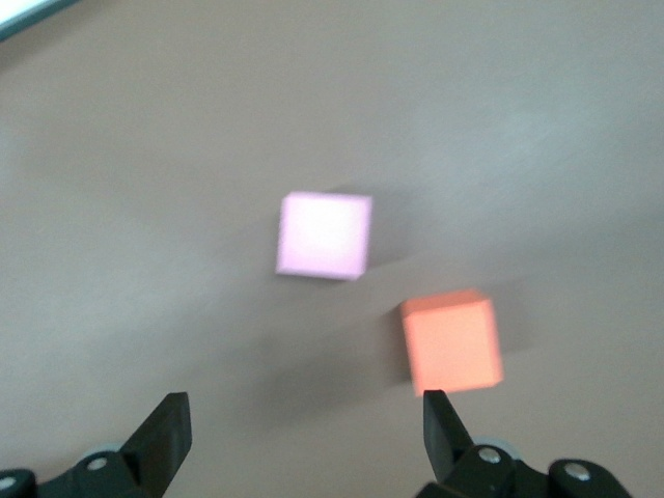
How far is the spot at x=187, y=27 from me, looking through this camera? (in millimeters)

370 millimeters

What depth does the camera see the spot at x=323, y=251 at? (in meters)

0.30 meters

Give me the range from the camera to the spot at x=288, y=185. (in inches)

14 inches

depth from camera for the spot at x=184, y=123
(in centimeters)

38 centimeters

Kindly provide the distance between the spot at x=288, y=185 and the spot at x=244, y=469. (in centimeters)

28 centimeters

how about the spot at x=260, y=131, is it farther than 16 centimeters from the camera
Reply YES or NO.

YES

